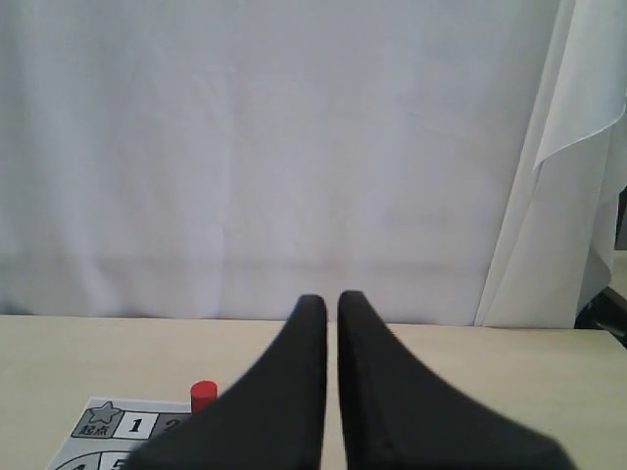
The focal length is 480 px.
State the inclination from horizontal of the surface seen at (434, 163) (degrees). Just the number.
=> 88
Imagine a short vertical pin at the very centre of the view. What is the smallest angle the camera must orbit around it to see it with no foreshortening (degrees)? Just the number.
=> 21
